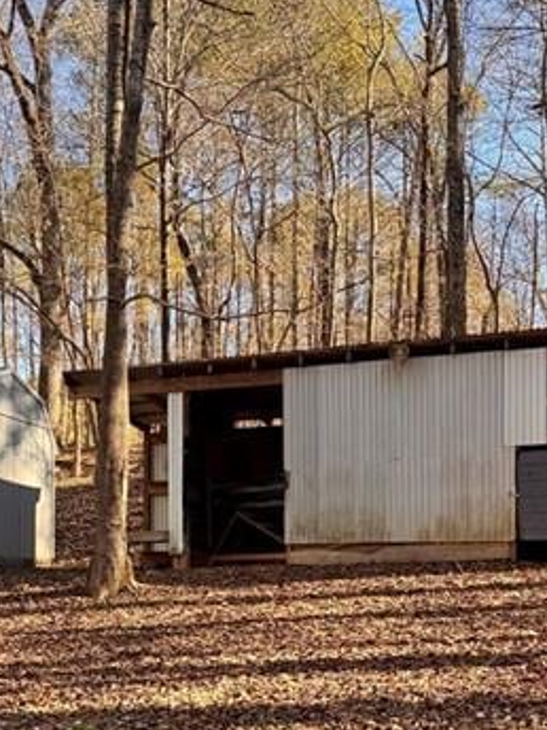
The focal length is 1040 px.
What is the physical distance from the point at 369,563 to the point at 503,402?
2.72 m

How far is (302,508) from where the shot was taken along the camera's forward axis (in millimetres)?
14661

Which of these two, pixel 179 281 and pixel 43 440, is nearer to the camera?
pixel 43 440

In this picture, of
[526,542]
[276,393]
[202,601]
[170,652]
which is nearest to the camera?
[170,652]

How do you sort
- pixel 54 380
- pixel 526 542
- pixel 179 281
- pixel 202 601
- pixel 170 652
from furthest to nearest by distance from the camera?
pixel 179 281 > pixel 54 380 > pixel 526 542 > pixel 202 601 > pixel 170 652

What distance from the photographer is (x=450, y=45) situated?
62.8ft

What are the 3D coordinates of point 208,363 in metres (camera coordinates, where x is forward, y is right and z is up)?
(15.03, -0.93, 0.00)

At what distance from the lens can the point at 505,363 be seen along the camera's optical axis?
1412 centimetres

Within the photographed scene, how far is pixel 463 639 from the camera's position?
28.2ft

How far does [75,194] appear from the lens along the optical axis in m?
23.7

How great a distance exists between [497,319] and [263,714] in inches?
1027

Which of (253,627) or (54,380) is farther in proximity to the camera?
(54,380)

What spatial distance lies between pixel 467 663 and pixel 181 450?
7798mm

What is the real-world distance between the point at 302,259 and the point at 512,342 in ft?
55.0

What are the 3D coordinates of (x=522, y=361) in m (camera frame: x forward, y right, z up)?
(14.07, 3.18, -0.01)

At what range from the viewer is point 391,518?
14267 mm

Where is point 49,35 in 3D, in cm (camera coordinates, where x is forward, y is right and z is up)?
(2061, -429, 618)

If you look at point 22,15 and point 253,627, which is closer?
point 253,627

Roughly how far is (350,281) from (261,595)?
798 inches

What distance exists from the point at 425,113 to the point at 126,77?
43.6ft

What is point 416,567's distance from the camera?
1336 cm

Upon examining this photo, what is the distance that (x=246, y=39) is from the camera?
72.5ft

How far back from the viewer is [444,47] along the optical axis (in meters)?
24.6
